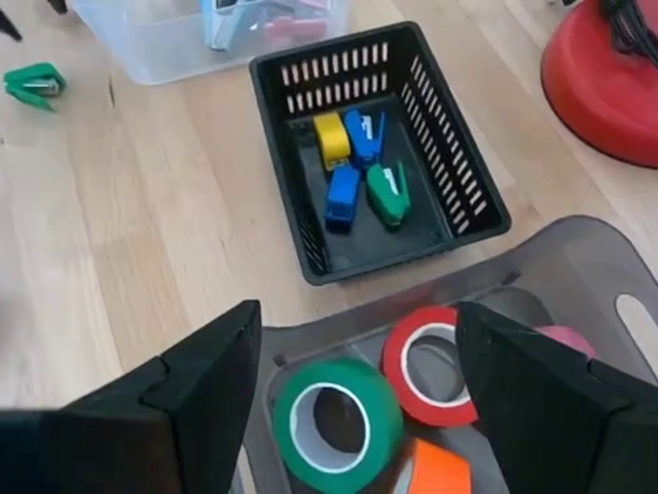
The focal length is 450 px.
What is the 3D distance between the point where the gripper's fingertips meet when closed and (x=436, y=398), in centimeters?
15.9

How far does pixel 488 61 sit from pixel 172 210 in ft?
0.860

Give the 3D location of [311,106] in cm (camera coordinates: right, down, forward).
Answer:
(-1.2, -10.1, 31.9)

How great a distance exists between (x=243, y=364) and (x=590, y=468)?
0.194ft

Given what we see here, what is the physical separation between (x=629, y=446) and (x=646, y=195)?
0.304 metres

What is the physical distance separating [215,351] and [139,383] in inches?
0.55

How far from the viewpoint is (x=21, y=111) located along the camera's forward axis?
338 mm

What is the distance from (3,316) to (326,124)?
0.244 m

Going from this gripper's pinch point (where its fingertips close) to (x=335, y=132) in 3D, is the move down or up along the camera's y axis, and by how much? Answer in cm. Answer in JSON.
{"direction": "up", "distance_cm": 9.4}

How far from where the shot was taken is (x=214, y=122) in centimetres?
33.0

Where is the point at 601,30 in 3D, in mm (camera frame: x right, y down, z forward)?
(192, -152, 314)

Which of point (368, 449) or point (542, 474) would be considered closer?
point (542, 474)

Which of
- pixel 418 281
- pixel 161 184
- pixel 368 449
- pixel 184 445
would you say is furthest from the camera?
pixel 161 184

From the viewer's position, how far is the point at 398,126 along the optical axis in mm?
319

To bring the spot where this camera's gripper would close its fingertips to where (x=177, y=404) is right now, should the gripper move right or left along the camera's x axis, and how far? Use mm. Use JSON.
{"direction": "left", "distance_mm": 29}

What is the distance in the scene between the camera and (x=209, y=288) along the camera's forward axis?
0.928 ft

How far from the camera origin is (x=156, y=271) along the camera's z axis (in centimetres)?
28.8

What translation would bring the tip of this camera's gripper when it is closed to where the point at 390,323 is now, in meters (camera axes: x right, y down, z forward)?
(0.027, 0.027, 0.155)

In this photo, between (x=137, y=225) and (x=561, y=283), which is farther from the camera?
(x=137, y=225)

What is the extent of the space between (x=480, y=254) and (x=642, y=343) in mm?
105

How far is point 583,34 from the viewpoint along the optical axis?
31.4 cm

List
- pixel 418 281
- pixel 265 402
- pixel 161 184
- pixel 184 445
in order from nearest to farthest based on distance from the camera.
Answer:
pixel 184 445 → pixel 265 402 → pixel 418 281 → pixel 161 184

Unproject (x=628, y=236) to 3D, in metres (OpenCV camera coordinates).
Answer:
(0.193, -0.007, 0.288)

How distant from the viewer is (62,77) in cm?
34.6

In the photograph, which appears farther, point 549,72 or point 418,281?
point 549,72

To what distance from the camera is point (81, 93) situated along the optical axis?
1.125 ft

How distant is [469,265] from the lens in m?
0.284
